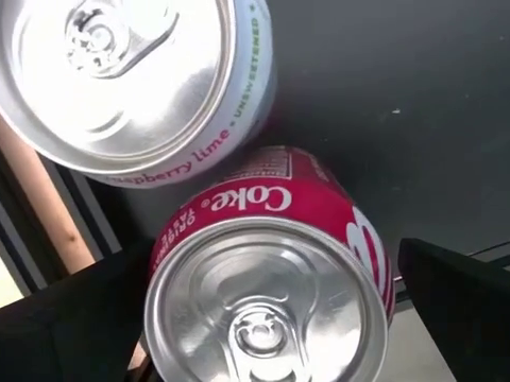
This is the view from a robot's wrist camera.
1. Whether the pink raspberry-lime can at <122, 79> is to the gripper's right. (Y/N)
N
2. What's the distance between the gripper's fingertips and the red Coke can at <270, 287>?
From the end effector fingertips to the red Coke can at <270, 287> it is 0.032m.
